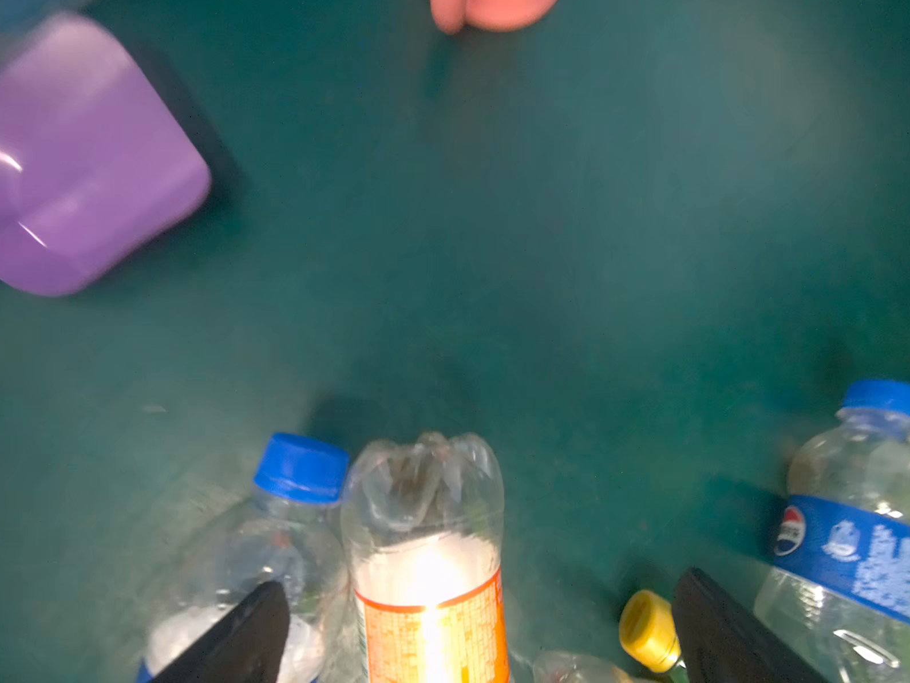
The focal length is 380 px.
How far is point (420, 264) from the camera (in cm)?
18.8
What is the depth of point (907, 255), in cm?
26.5
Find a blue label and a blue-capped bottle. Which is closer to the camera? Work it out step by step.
Blue label: pixel (845, 548), depth ≈ 19.2 cm
Blue-capped bottle: pixel (269, 541), depth ≈ 13.2 cm
Comparison: 13.2 < 19.2
Closer to the camera: blue-capped bottle
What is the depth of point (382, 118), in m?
0.186
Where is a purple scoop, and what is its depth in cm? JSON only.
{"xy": [70, 169], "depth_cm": 14.1}
